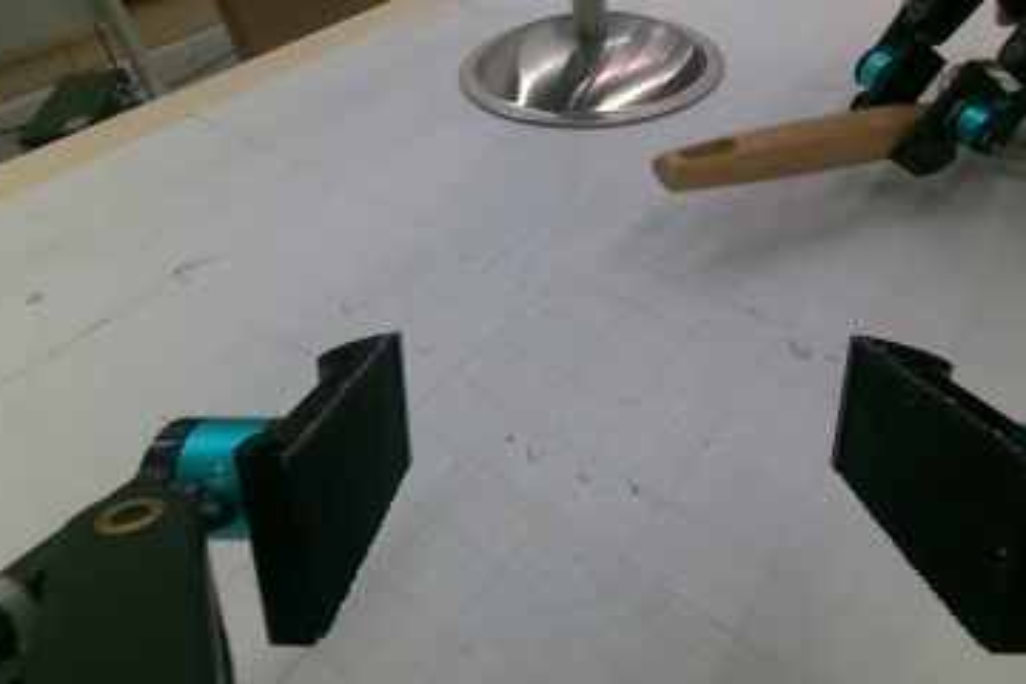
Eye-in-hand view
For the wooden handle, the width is 2 centimeters.
